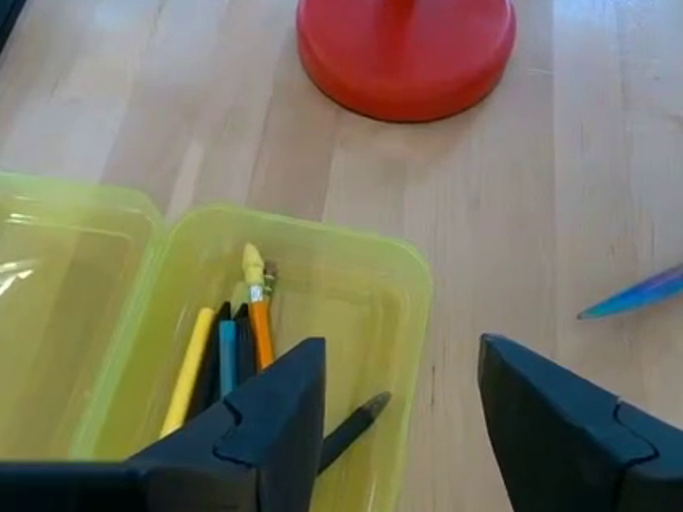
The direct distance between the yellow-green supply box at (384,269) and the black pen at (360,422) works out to 89 millimetres.
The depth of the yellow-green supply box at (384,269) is 305 millimetres.
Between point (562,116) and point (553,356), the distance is 165 millimetres.
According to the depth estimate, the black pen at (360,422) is 263 millimetres from the camera.
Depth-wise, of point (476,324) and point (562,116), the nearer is point (476,324).
